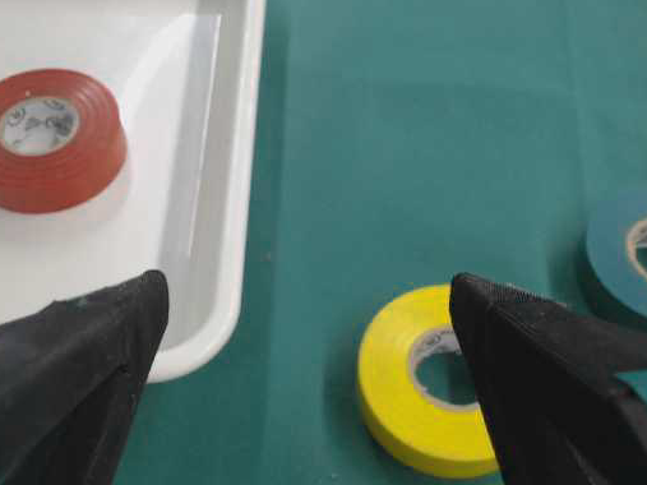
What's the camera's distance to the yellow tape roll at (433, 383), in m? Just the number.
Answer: 0.328
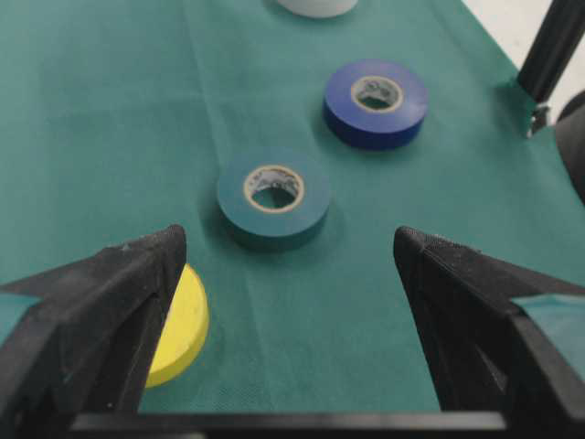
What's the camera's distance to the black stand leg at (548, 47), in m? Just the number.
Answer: 0.377
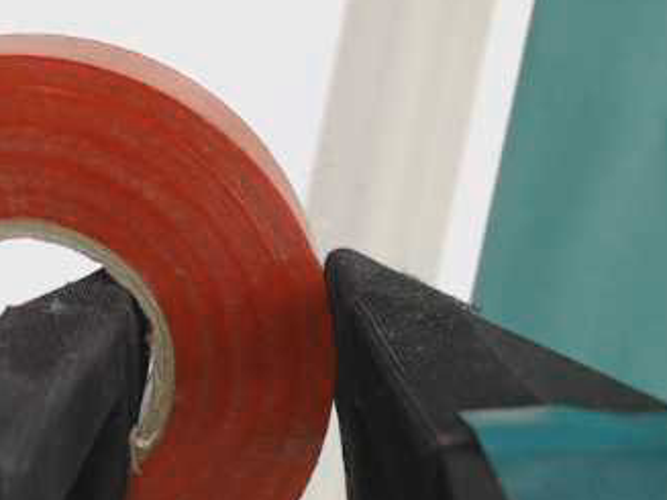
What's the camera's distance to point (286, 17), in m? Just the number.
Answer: 0.345
